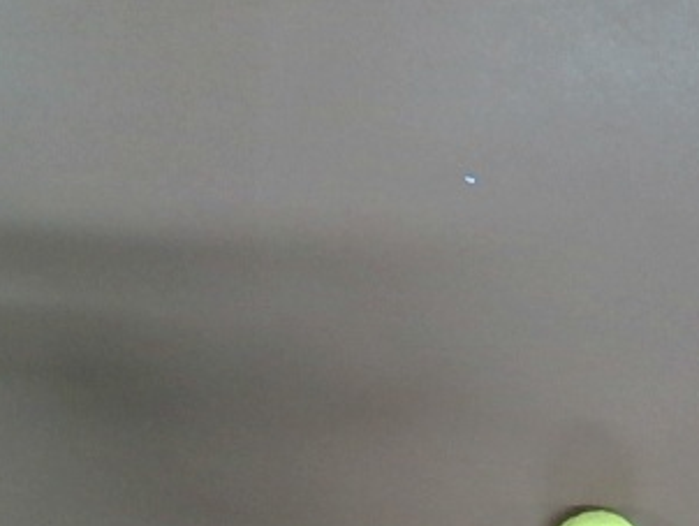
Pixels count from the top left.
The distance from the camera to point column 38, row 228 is 64.7 cm.
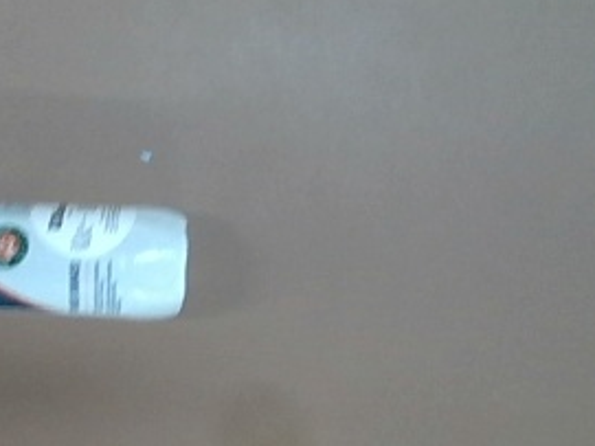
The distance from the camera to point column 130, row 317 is 61.5 cm.
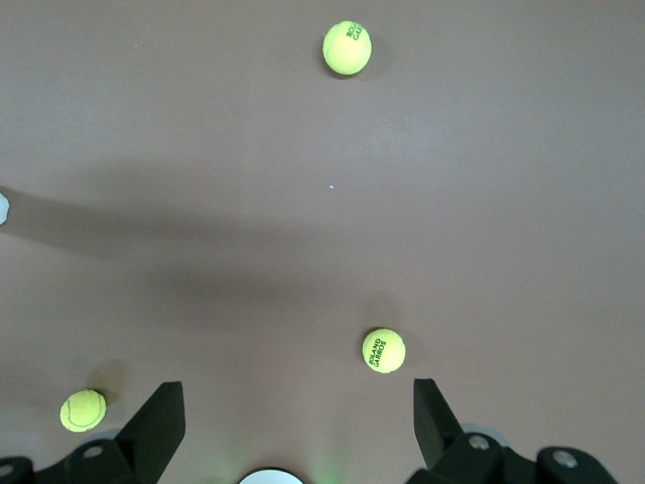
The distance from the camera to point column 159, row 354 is 67.7 cm.
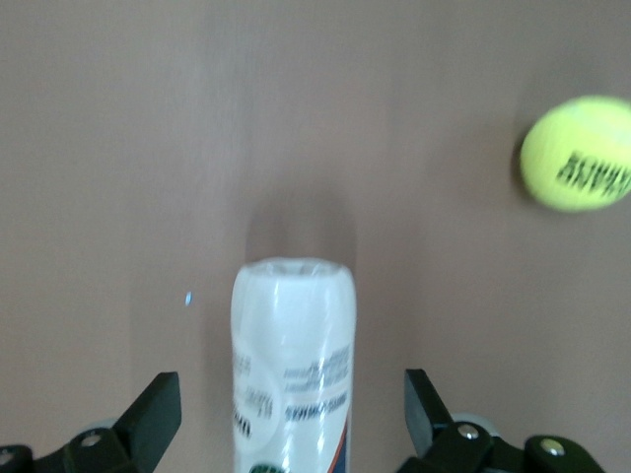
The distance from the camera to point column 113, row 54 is 23.9 cm.
